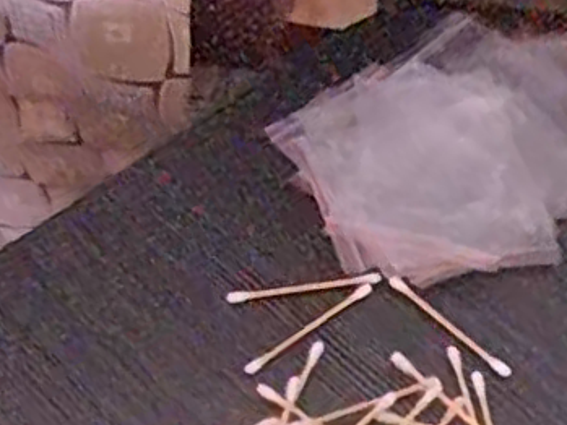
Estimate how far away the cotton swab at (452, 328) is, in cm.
42.6
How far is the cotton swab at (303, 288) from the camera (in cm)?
43.4
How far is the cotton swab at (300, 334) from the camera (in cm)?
42.4
